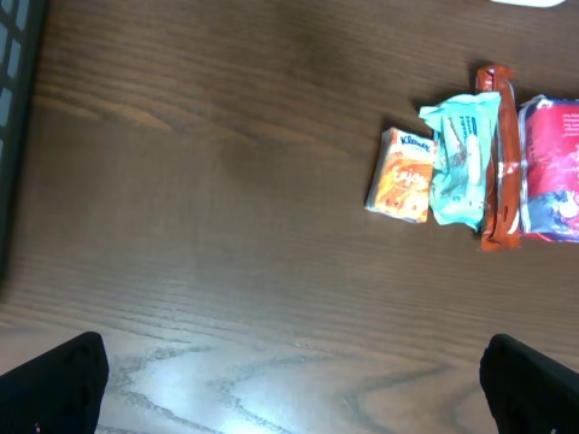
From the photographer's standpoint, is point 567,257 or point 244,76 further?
point 567,257

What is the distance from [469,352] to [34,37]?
1.559ft

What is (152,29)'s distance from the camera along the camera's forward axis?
346 mm

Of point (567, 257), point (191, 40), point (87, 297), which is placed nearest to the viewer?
point (87, 297)

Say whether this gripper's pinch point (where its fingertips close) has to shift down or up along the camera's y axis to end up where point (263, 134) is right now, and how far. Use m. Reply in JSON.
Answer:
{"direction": "up", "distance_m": 0.108}

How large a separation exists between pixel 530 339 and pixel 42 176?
18.43 inches

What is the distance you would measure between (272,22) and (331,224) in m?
0.19

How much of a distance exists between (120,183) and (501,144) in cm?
33.8

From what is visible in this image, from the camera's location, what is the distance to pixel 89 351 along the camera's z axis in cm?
8.9

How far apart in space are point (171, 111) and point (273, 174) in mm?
104

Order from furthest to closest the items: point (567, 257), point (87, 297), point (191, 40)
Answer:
point (567, 257)
point (191, 40)
point (87, 297)

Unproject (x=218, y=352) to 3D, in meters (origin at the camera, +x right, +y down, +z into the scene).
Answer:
(-0.061, 0.117, 0.337)

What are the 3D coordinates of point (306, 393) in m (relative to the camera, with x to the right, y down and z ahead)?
(0.015, 0.156, 0.345)

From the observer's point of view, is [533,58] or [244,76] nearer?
[244,76]

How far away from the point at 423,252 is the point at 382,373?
11.7cm

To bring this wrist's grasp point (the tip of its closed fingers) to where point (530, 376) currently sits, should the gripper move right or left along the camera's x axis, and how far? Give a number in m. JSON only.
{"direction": "right", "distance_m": 0.048}

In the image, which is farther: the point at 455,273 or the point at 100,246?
the point at 455,273

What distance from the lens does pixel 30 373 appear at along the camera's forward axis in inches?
2.82

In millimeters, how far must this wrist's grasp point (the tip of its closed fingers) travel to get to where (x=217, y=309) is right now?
256

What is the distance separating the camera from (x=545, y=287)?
0.38 m

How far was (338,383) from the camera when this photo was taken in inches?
13.72

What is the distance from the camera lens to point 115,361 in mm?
326

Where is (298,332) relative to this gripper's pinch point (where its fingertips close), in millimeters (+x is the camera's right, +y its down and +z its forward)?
(8, 68, 252)

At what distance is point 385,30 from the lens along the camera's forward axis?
37.4 centimetres

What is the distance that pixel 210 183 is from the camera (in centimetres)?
34.4

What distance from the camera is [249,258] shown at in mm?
345

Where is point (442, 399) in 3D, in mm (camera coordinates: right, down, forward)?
(142, 170, 360)
